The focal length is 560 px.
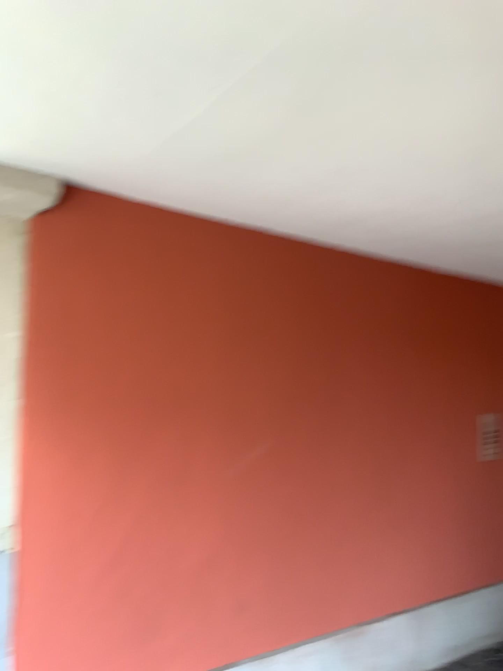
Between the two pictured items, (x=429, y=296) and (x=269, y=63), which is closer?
(x=269, y=63)

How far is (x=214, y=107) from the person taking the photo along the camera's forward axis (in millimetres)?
1420

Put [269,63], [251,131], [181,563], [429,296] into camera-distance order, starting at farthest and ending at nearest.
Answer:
[429,296]
[181,563]
[251,131]
[269,63]

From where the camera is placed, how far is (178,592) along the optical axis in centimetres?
214

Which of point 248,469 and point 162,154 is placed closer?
point 162,154

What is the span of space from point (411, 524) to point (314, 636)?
767mm

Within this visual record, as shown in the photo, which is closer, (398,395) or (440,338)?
(398,395)

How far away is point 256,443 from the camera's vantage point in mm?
2393

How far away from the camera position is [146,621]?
2061 millimetres

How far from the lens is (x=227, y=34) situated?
1.13 metres

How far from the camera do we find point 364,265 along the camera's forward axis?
2.80 meters

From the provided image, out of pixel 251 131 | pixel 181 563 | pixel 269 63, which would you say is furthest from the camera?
pixel 181 563

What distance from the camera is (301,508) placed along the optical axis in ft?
8.22

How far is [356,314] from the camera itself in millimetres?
2762

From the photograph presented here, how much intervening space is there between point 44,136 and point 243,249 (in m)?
1.00

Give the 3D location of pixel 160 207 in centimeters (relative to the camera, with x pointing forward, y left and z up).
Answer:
(218, 36, 49)

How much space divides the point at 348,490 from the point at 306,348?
713mm

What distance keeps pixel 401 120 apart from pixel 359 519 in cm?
190

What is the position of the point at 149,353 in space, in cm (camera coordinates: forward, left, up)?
(214, 39, -8)

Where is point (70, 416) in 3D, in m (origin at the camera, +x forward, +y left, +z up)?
(1.96, 0.63, -0.29)

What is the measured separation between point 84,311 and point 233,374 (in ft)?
2.20

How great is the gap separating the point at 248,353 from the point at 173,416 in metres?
0.43

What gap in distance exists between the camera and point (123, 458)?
2053 millimetres
